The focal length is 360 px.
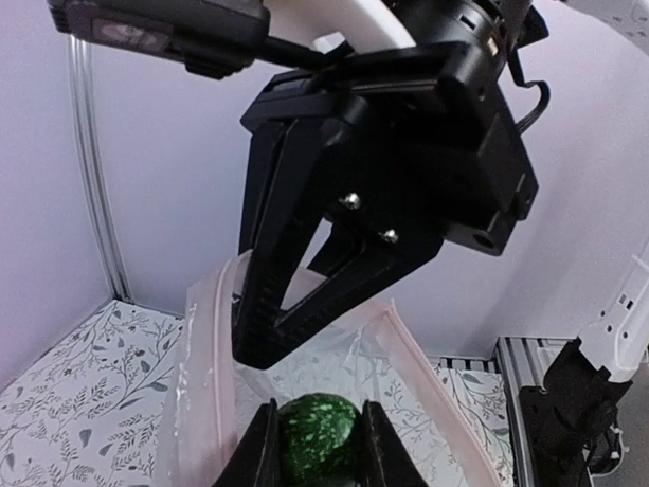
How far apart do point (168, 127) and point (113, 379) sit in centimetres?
39.4

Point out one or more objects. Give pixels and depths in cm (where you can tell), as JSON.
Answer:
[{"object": "pinkish zipper", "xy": [208, 346]}, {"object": "dark green speckled vegetable", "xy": [317, 436], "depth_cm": 8.3}]

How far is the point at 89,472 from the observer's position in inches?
11.74

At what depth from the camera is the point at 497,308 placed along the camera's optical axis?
515 millimetres

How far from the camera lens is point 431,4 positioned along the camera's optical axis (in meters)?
0.104

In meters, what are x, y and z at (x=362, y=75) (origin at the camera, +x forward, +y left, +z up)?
(0.097, -0.011, 0.049)

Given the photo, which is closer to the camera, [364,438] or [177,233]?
[364,438]

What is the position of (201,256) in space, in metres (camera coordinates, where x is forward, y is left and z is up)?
(0.595, 0.210, -0.023)

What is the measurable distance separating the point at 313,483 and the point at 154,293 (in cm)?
67.2

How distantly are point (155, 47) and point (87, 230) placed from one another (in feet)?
2.168

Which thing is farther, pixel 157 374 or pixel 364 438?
pixel 157 374

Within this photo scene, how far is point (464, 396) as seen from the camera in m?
0.430

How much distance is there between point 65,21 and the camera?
5.9 cm

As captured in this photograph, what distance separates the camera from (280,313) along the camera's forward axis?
4.81 inches

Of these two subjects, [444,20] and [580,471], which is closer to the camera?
[444,20]

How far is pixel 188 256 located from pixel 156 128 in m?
0.227

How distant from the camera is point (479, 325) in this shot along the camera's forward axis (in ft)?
1.748

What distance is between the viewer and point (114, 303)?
24.28 inches
